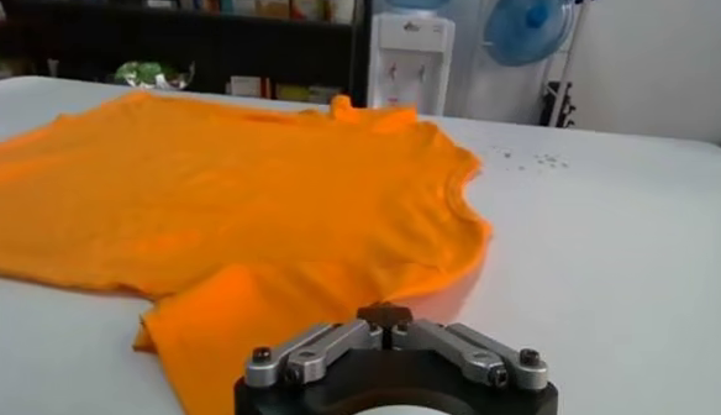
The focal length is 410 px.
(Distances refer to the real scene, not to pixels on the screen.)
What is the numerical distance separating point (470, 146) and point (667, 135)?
72.93 inches

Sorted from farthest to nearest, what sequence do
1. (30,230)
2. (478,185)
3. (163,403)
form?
(478,185)
(30,230)
(163,403)

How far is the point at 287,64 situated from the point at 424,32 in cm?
74.6

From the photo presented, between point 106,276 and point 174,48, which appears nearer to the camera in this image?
point 106,276

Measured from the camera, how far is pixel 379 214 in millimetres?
377

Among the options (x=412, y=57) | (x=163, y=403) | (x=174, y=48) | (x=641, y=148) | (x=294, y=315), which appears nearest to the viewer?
(x=163, y=403)

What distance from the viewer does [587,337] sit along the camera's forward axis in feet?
0.838

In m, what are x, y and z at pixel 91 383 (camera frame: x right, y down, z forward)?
(-0.140, 0.092, 0.208)

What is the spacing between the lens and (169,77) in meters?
1.899

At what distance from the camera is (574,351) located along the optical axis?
0.244 m

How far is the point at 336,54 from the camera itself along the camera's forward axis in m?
1.867

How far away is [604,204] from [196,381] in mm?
414

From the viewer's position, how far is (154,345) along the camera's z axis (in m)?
0.224

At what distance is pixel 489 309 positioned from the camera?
27.4 centimetres

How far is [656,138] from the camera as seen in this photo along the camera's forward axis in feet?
2.070

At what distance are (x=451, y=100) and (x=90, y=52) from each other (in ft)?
5.997

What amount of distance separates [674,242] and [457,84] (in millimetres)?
1646

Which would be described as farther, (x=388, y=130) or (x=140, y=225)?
(x=388, y=130)

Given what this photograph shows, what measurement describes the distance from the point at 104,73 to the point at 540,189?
2215 millimetres

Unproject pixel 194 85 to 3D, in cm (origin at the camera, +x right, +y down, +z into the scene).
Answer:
(-84.0, -61.3, 205.2)

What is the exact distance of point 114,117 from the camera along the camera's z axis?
0.573 metres

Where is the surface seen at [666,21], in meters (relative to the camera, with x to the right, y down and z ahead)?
(1.256, -0.763, 1.657)

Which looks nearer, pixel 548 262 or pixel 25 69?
pixel 548 262
